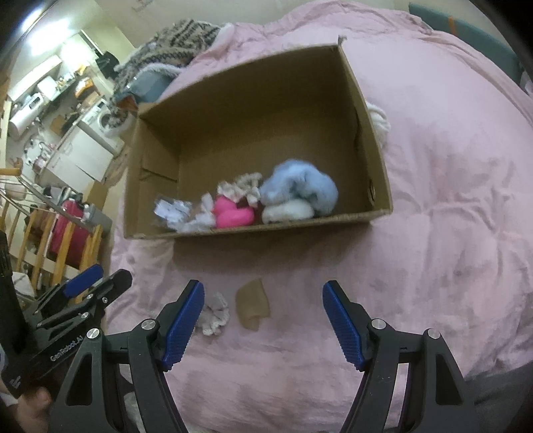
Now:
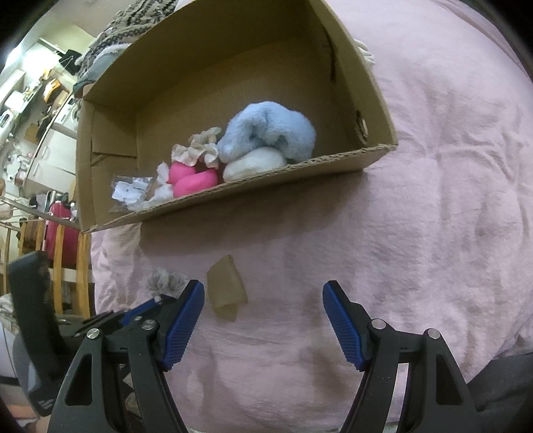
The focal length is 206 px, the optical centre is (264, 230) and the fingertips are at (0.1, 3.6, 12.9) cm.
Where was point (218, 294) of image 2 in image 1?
[244, 309]
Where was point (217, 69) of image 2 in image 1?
[263, 119]
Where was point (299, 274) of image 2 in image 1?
[315, 298]
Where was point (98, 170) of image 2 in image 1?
[145, 185]
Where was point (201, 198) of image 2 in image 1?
[241, 231]
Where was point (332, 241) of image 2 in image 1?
[342, 275]
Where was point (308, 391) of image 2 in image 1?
[314, 391]
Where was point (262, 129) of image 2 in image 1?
[300, 185]
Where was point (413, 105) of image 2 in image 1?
[417, 169]
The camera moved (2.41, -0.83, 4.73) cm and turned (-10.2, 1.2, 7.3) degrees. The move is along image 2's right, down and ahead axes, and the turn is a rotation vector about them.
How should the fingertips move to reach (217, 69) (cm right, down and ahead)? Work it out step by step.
Match in image 1: (263, 119)
Lens distortion: too large to triangulate
Depth ≈ 18.7 cm
Right of the camera ≈ -5.7 cm
Down from the camera ≈ -19.5 cm
Offset = (right, down, depth) - fingertips = (-5.7, -19.5, 18.7) - (0.1, 3.6, 12.9) = (-5.8, -23.1, 5.8) cm
Between the fingers? no
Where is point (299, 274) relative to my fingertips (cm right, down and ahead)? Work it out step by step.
Match in image 1: (315, 298)
Lens distortion: too large to triangulate
Depth ≈ 14.9 cm
Right of the camera = (x - centre x) × depth / focal length = (299 - 264) × 14.9 / 206 = 2.5 cm
Down from the camera = (y - centre y) × depth / focal length = (274 - 230) × 14.9 / 206 = 3.2 cm
Offset = (right, down, depth) - fingertips = (2.5, 3.2, 14.9) - (0.1, 3.6, 12.9) = (2.4, -0.4, 2.0) cm
Between the fingers? no
